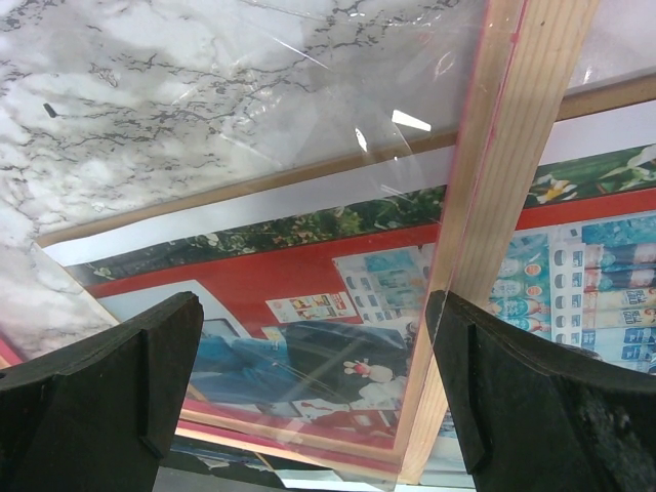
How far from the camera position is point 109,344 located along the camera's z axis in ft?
0.31

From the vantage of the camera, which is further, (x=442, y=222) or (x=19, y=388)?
(x=442, y=222)

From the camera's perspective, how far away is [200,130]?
14.9cm

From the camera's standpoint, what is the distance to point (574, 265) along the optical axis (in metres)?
0.15

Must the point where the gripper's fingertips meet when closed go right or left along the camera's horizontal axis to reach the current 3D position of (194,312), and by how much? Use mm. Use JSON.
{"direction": "left", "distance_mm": 42}

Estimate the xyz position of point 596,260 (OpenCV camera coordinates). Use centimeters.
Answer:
(9.9, 0.5, 14.9)

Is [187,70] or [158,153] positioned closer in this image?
[187,70]

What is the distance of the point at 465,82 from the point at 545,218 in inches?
2.27

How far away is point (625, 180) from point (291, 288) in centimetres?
13.6

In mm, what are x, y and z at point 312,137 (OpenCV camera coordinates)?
(-7, -39, 142)

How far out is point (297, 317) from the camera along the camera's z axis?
0.672 ft

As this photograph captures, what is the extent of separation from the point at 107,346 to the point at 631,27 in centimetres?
15.3

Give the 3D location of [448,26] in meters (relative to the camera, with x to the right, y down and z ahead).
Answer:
(0.033, -0.062, 0.111)

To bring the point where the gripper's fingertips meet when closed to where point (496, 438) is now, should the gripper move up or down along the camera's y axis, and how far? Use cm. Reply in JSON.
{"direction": "down", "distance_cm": 2.4}

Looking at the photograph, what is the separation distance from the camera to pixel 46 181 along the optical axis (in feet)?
0.60

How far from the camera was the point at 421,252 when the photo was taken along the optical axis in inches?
6.37

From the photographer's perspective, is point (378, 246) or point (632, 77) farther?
point (378, 246)

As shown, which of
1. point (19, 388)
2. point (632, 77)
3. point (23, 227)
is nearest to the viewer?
point (19, 388)

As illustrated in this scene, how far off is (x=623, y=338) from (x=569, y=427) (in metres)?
0.14

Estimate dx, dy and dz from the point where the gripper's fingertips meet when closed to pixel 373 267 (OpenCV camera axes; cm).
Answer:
(2.4, -1.2, 2.3)

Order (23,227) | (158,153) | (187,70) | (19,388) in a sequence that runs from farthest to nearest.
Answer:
(23,227)
(158,153)
(187,70)
(19,388)

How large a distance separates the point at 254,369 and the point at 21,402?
0.629 ft

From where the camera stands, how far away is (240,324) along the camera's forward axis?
21.9 centimetres

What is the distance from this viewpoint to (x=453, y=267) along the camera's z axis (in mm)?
146

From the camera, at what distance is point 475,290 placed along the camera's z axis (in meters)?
0.15

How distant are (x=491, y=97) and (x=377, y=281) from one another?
9.0 cm

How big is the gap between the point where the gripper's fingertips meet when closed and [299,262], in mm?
33
